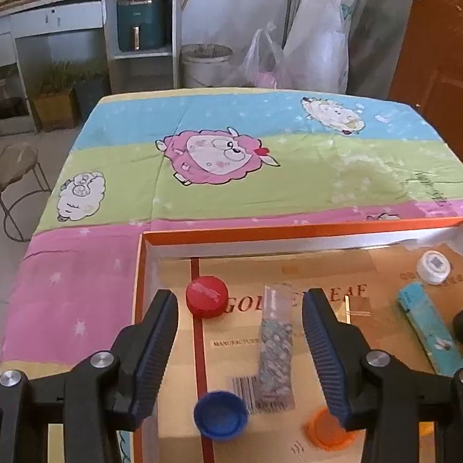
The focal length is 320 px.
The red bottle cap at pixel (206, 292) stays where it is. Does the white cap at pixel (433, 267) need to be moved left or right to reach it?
left
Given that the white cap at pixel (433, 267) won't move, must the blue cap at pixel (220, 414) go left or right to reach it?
right
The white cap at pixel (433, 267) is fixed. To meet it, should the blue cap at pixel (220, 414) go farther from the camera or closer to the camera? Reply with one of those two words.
farther
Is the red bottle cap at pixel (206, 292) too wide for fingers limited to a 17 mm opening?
yes
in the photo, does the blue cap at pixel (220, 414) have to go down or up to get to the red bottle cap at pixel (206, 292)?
up
